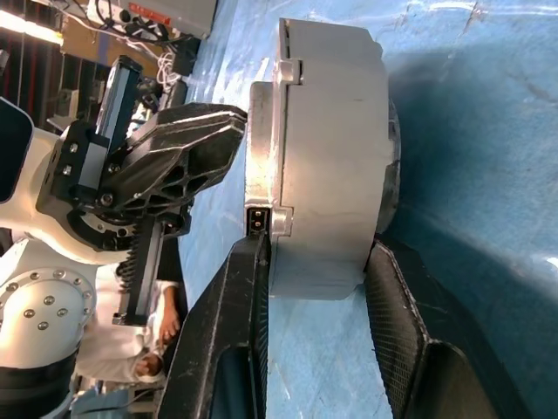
The point at <344, 365> lies at roughly 12.1 cm from the camera.
Measured from the camera, the point at <223, 329> is 6.1 cm away.
The point at <404, 257> lies at roughly 7.5 cm from the camera.
